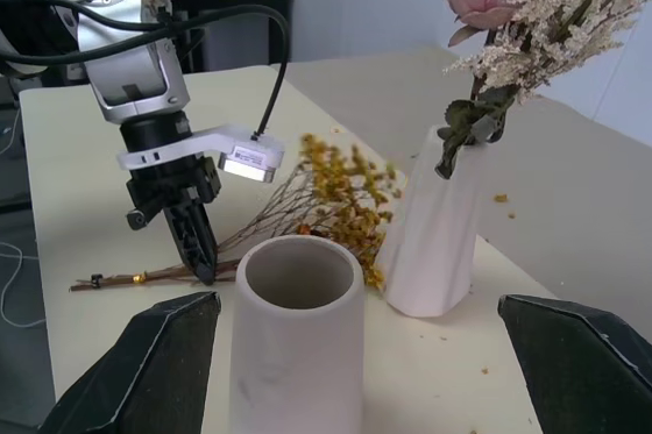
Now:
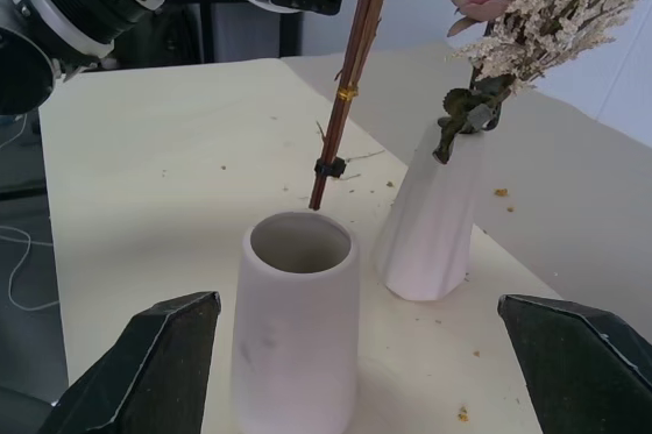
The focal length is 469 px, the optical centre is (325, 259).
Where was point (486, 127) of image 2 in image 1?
[490, 139]
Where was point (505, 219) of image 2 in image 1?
[507, 226]
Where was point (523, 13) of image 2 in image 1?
[530, 21]
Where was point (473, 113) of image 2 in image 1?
[477, 125]
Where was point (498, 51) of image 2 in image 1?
[503, 61]
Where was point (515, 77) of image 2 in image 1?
[520, 86]
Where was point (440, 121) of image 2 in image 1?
[441, 132]
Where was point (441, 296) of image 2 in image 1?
[446, 310]
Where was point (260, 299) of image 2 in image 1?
[258, 335]
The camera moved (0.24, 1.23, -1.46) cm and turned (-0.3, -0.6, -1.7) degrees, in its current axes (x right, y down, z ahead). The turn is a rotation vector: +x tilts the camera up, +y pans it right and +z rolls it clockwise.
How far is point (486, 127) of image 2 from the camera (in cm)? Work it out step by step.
In image 1: (490, 139)
Lens distortion: small
Without the rotation = (490, 139) rotated by (0.3, 0.6, 1.7) degrees = (499, 141)
Shift in y = 141 - 127 = 14 px
Pixels from centre = 141 - 259 = -118 px
Depth = (focal length * move down - pixels from centre * move ahead) / shift = (469 * 1.23 - (-118) * (-1.46)) / 14 = (576.87 - 172.28) / 14 = 404.59 / 14 = 28.9 cm
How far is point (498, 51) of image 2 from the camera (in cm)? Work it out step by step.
In image 1: (503, 61)
Lens distortion: small
Without the rotation = (503, 61) rotated by (0.3, 0.6, 1.7) degrees = (515, 63)
Shift in x = 515 - 498 = 17 px
Pixels from centre = 515 - 325 = 190 px
Depth = (focal length * move right - pixels from centre * move ahead) / shift = (469 * 0.24 - 190 * (-1.46)) / 17 = (112.56 - (-277.4)) / 17 = 389.96 / 17 = 22.9 cm
